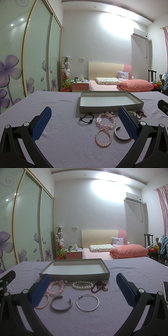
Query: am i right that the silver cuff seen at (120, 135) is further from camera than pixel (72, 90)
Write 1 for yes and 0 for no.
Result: 0
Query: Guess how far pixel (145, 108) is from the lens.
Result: 0.307 m.
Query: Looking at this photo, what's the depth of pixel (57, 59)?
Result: 2.115 m.
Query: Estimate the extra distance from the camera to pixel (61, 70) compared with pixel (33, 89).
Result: 1.171 m.
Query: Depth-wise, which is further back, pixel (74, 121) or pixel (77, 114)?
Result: Pixel (77, 114).
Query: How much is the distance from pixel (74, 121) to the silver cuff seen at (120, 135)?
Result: 0.166 m.
